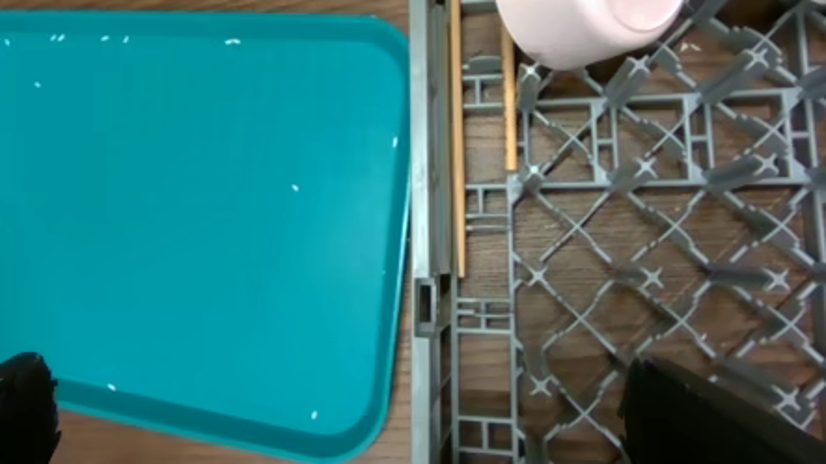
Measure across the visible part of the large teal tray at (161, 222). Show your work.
Real size ≈ 30.5 cm
Edges: (136, 423), (187, 13)
Size in pixels = √((187 − 136)² + (423 − 13)²) = 413 px
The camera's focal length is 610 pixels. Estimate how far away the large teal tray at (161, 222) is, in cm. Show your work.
Depth = focal length × real size / size in pixels = 610 × 30.5 / 413 = 45.0 cm
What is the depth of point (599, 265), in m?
0.367
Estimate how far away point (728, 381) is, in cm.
33.9
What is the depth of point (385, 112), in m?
0.422
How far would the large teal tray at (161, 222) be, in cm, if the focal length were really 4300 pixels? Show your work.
Depth = focal length × real size / size in pixels = 4300 × 30.5 / 413 = 317.6 cm
